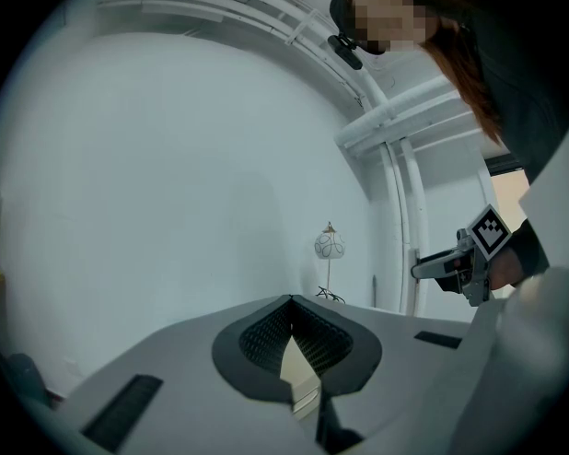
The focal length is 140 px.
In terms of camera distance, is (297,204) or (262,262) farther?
(297,204)

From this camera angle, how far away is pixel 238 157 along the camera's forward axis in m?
0.609

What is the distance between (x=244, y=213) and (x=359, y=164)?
132.9cm

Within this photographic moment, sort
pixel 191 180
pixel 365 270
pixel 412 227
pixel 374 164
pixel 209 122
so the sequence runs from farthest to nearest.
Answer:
pixel 374 164, pixel 365 270, pixel 412 227, pixel 209 122, pixel 191 180

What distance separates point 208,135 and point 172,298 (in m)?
0.702

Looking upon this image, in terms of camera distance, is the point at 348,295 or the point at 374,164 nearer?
the point at 348,295

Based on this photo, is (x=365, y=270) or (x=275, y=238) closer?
(x=275, y=238)

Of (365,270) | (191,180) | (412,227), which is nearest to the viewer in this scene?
(191,180)

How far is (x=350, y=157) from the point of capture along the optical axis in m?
1.194

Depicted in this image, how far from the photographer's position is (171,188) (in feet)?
1.460

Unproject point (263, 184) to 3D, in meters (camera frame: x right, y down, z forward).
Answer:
(-0.103, -0.212, 0.667)

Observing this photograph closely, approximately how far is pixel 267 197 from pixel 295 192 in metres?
0.179

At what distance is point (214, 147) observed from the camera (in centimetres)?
54.7

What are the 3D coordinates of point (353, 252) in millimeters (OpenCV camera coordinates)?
(532, 197, 1000)

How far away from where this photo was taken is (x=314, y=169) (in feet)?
2.877

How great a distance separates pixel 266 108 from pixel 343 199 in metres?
0.847

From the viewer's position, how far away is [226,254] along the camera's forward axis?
537mm

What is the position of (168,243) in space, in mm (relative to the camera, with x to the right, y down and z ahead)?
(-422, 58, 424)

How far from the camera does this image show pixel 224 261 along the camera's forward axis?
53.0 cm

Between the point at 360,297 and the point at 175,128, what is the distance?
162.8 cm

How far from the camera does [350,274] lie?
956mm

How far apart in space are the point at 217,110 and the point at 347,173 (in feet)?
3.496

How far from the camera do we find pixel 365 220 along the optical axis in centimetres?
117.3
